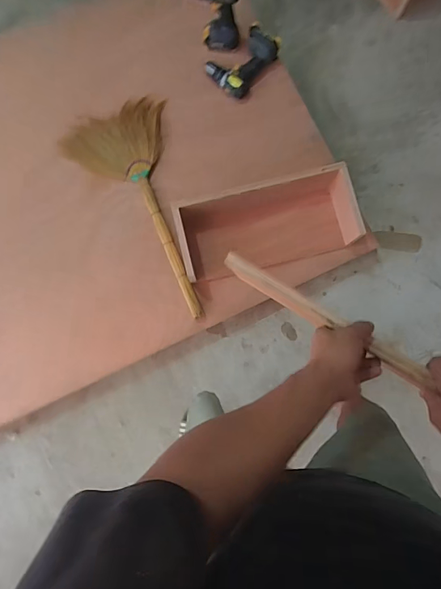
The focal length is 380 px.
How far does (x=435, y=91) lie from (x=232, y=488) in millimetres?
1587

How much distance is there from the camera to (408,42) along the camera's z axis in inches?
53.82

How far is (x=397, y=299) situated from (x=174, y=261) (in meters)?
0.76

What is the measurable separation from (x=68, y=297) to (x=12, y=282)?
0.20 m

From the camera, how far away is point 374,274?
129.7 centimetres

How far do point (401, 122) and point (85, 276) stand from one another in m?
1.25

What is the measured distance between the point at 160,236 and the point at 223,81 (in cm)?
55.1

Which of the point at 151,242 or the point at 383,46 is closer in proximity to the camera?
the point at 151,242

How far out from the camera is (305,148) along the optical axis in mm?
1257

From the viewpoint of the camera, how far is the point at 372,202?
4.364 feet

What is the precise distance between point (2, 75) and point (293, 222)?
1.16 m

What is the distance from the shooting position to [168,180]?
4.142ft

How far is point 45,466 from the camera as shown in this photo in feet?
4.18

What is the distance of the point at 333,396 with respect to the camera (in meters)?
0.43

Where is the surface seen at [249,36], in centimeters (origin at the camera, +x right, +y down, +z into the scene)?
(9.6, -84.7, 124.7)

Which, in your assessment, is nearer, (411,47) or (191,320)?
(191,320)

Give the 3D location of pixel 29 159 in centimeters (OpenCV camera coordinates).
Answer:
(-67.6, -47.9, 134.7)

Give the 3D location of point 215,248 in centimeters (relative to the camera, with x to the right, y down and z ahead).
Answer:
(-1.7, -14.5, 119.1)

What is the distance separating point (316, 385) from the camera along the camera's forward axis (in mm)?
422

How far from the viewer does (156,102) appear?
1.25 meters

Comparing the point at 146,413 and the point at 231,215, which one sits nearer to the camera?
the point at 231,215
